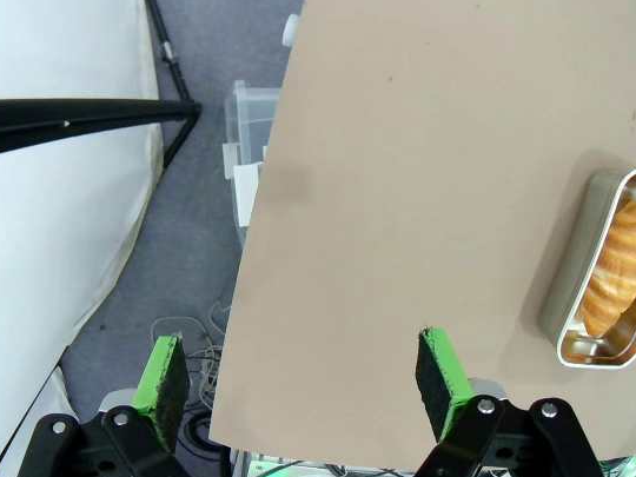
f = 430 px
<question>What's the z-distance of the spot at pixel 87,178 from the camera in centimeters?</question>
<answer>Estimated at 75.8 cm.</answer>
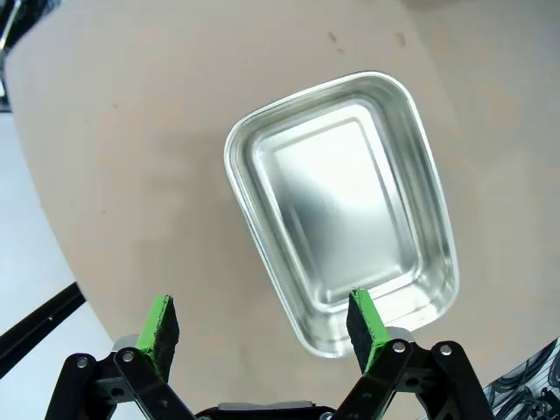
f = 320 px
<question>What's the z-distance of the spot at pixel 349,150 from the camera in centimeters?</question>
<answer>Estimated at 23.6 cm.</answer>
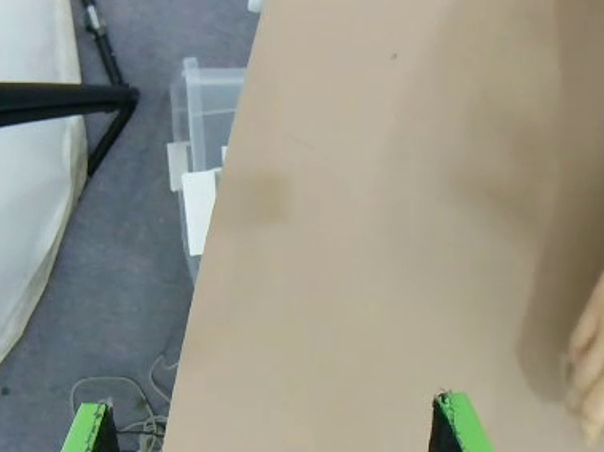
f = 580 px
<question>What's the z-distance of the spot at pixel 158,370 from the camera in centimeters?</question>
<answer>Estimated at 121.4 cm.</answer>
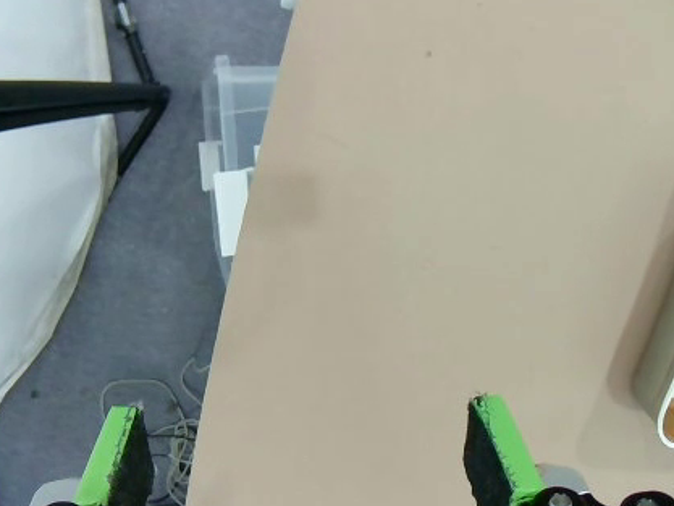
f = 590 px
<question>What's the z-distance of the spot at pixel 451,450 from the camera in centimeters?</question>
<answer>Estimated at 38.0 cm.</answer>
